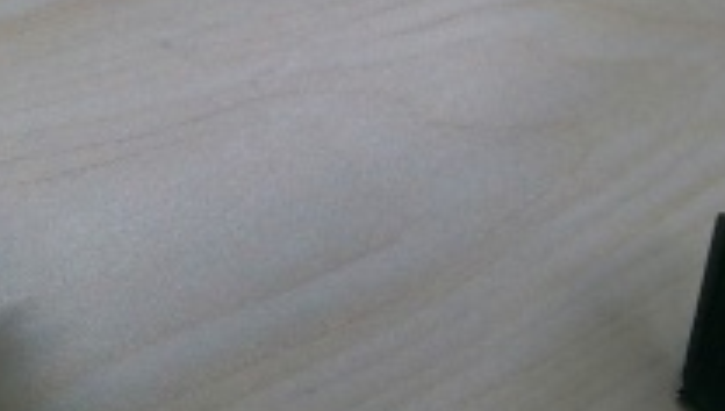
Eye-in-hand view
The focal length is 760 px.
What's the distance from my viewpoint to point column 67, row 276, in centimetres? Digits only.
9.7

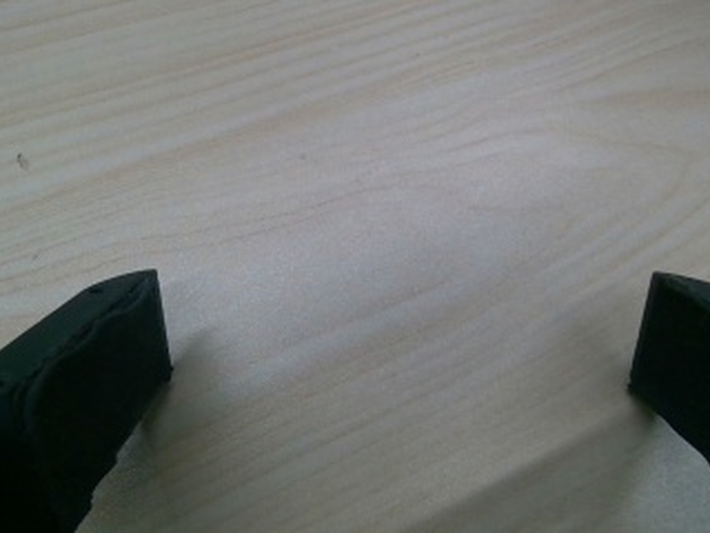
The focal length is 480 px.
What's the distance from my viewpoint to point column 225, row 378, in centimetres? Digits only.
9.6

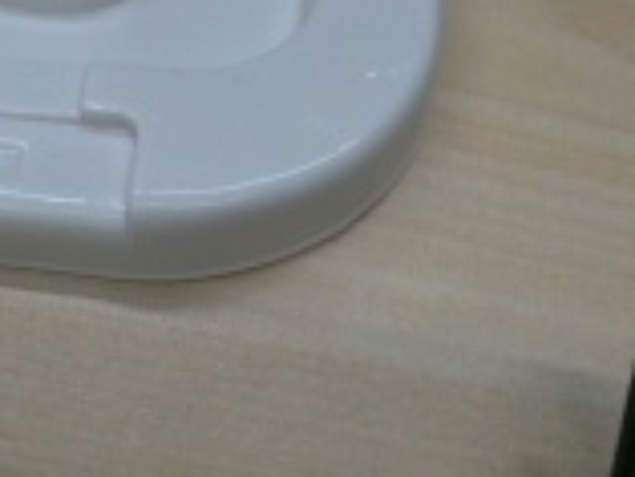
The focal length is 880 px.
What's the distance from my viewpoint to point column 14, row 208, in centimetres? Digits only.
9.9

